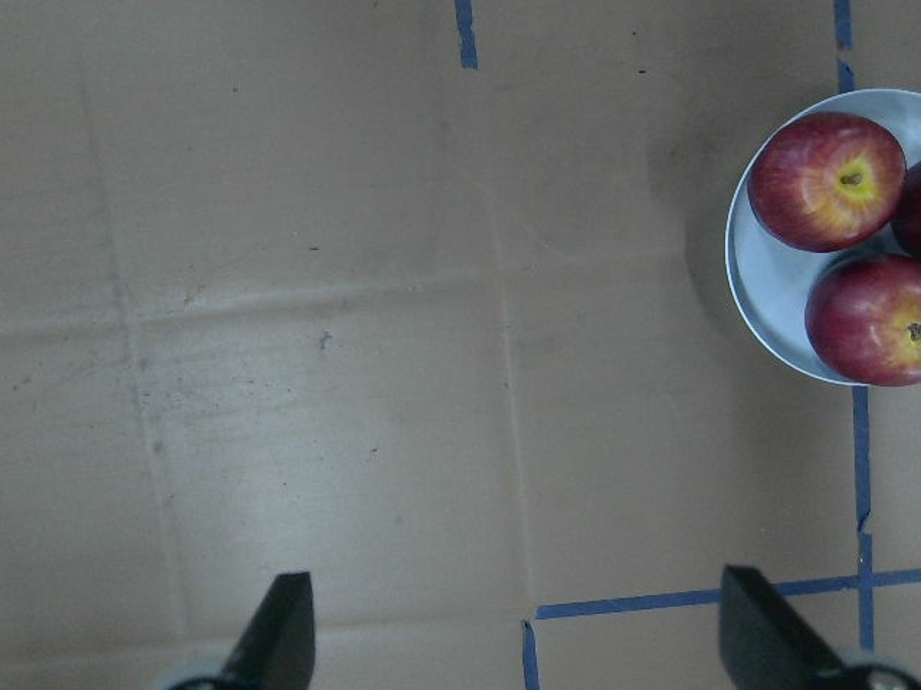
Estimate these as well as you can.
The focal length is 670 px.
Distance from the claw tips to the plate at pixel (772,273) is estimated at 348 millimeters.
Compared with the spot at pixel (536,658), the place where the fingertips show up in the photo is higher.
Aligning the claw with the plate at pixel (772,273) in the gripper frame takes 186 millimeters to the right and 77 millimeters up.
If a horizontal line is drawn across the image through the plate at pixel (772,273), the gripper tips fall below it.
